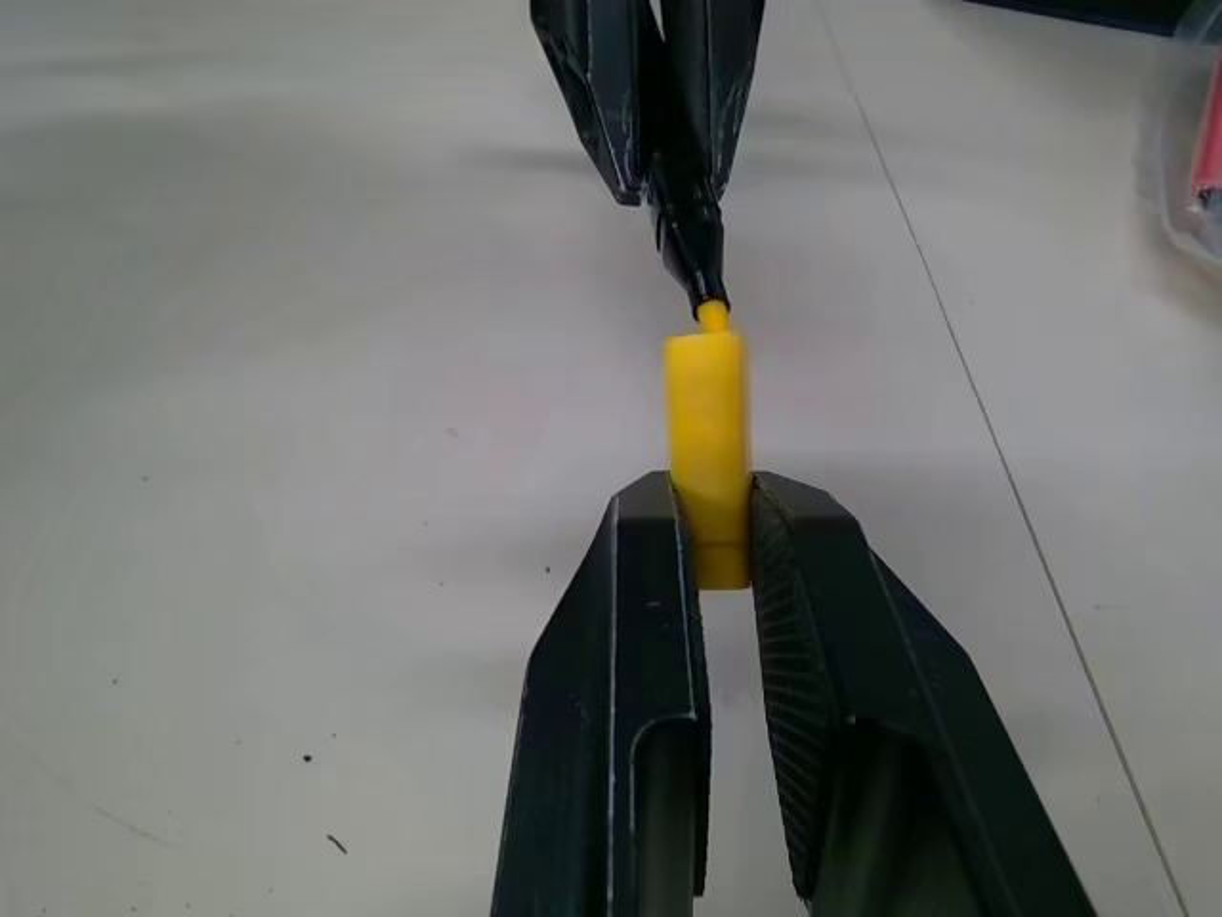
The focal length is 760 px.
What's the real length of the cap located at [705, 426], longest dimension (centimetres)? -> Roughly 3.7 centimetres.
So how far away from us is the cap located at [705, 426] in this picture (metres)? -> Roughly 0.092 metres.
